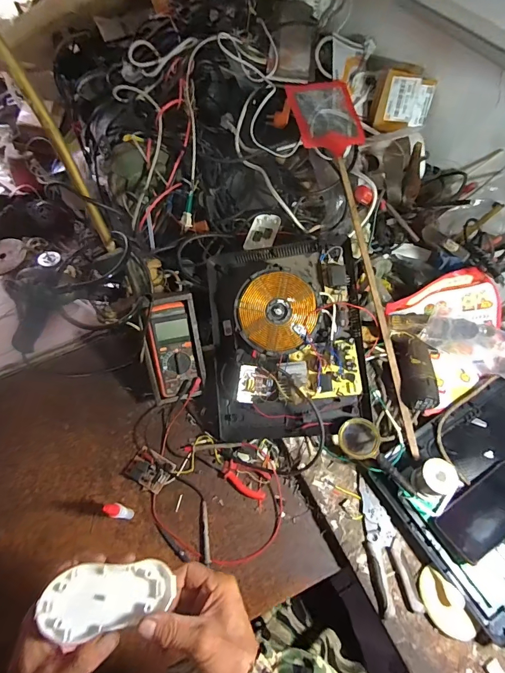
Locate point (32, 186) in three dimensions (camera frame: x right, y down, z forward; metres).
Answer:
(-1.095, -0.749, 1.864)

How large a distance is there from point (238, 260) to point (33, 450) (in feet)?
1.75

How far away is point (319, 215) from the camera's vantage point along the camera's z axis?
83.5cm

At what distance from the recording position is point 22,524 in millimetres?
649

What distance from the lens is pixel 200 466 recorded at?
69.7 centimetres

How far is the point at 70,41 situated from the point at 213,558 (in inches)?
59.33

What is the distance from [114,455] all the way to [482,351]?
2.385 feet

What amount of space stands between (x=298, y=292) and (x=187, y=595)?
1.600ft

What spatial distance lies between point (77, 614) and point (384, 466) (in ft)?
1.52

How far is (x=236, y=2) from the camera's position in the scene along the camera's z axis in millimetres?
908

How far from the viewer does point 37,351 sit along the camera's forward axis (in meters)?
0.83

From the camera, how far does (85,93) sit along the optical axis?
0.94 m

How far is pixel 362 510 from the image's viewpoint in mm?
629

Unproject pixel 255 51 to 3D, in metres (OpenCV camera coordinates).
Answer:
(0.007, -0.610, 0.801)

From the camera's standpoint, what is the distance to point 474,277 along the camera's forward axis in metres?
0.70

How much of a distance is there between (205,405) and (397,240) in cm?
52.8

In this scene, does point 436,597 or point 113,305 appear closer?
point 436,597

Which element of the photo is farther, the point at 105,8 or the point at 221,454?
the point at 105,8

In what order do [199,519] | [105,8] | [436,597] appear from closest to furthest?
[436,597]
[199,519]
[105,8]

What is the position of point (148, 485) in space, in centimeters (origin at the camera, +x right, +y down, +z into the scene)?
(-18.9, 26.9, 67.6)

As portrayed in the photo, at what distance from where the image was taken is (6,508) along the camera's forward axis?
0.66 m

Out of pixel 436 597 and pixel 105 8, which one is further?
pixel 105 8

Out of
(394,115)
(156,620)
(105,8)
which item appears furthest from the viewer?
(105,8)
